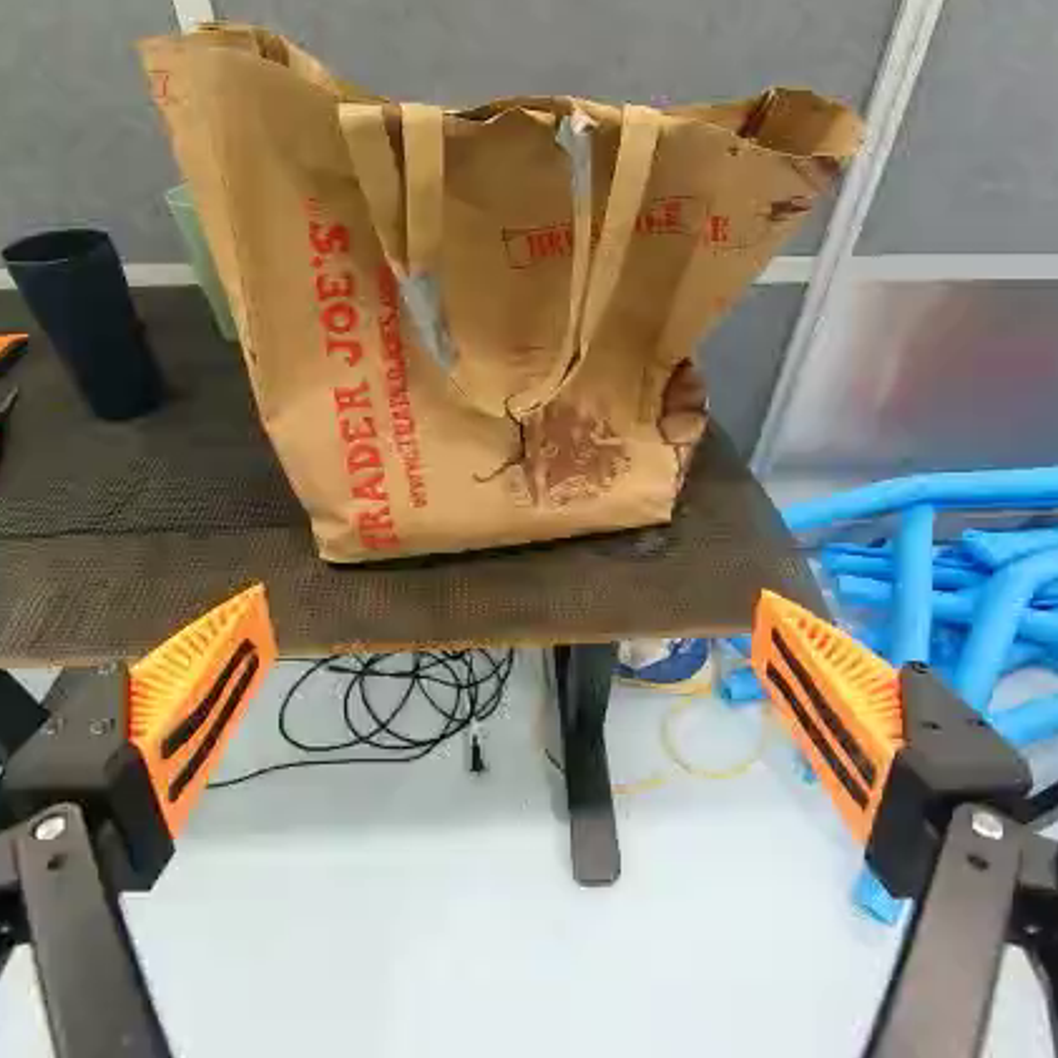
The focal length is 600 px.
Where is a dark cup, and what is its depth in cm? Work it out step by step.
Position in the image: (69, 275)
Endpoints: (50, 342), (131, 301)
Size in the image = sqrt((131 - 50)**2 + (342 - 301)**2) = 91 px
Real size ~ 7.9 cm
Distance from the camera = focal length * real size / size in the image = 600 * 7.9 / 91 = 52.1 cm
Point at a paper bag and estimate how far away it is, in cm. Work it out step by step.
Position in the image: (476, 295)
Endpoints: (447, 549), (499, 102)
Size in the image = sqrt((499 - 447)**2 + (549 - 102)**2) = 450 px
Real size ~ 28.4 cm
Distance from the camera = focal length * real size / size in the image = 600 * 28.4 / 450 = 37.9 cm
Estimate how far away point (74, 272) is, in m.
0.511
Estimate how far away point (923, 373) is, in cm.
103.6
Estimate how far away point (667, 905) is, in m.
0.823
